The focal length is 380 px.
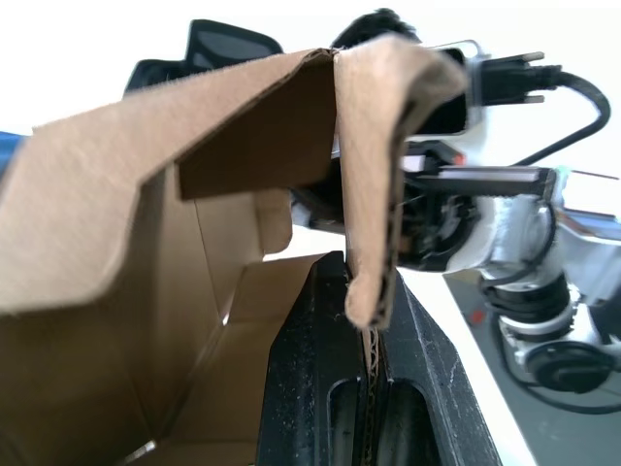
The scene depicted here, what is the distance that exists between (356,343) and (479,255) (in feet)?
0.62

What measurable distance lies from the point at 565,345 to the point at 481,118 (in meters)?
0.22

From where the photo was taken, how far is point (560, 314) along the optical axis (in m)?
0.29

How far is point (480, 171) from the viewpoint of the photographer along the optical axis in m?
0.15

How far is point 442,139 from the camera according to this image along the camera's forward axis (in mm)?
173

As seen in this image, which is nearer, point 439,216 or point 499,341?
point 439,216

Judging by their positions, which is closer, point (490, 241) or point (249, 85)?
point (249, 85)

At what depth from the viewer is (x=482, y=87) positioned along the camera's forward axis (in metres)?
0.17

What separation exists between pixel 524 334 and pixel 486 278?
7.0cm

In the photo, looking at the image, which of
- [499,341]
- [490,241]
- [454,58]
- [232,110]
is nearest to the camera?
[232,110]

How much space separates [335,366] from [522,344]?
30.8cm

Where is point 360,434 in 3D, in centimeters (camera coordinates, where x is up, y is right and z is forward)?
(-3.3, 0.8, 6.1)

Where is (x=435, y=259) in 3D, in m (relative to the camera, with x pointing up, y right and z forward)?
(-0.015, 0.065, 0.207)

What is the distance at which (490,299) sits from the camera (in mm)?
287

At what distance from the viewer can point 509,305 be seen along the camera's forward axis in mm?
285

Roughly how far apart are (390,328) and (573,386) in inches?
13.33

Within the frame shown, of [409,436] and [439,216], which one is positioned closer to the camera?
[409,436]

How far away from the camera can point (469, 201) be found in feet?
0.63

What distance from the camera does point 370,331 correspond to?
65 mm

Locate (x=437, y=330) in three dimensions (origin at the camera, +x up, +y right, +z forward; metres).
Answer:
(-0.019, 0.023, 0.072)

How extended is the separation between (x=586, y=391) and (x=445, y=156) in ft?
0.95

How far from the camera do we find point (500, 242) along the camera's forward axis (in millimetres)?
235

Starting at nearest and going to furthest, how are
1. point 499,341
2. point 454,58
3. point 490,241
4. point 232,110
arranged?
point 232,110, point 454,58, point 490,241, point 499,341
